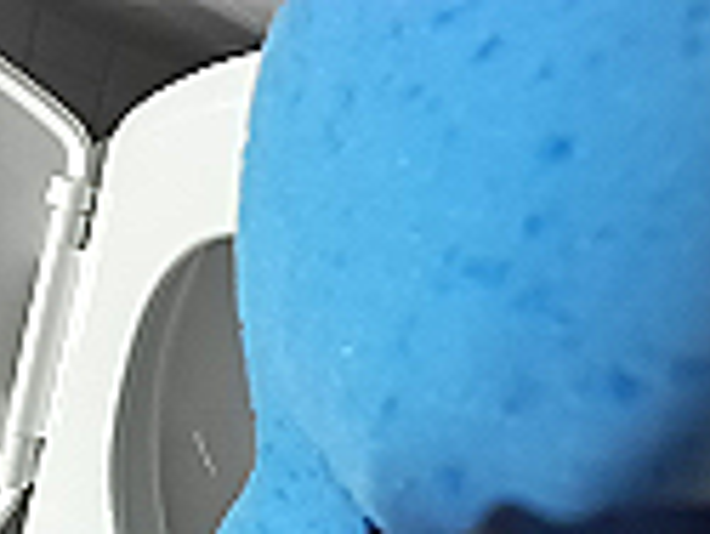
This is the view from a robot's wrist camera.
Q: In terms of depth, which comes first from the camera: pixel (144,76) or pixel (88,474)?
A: Pixel (88,474).
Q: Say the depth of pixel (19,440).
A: 33.0 cm.
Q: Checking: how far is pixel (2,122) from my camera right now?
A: 30.6 cm.
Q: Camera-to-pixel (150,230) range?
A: 28.6 cm.
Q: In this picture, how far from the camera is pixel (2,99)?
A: 30.4 cm.
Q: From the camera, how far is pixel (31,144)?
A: 31.6 cm.
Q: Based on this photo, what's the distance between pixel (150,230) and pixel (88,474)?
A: 16.4 cm.
